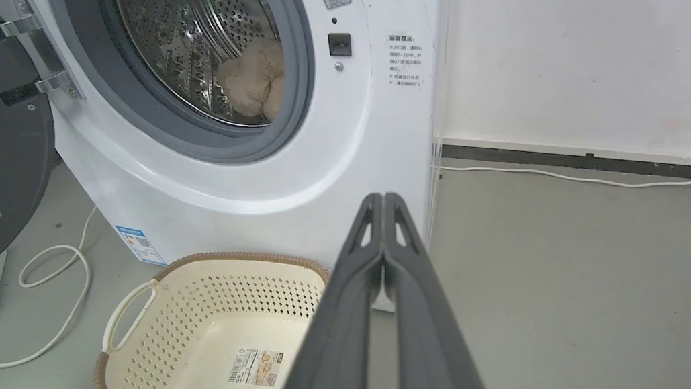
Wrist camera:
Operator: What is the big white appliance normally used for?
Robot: Washing clothes
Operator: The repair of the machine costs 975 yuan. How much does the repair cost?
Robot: 975 yuan
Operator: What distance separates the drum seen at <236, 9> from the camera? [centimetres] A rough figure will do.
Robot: 63 cm.
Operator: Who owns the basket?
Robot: Can't tell from the photo
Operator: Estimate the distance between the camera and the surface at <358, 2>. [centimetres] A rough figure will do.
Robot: 29 cm.
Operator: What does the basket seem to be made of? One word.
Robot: Plastic
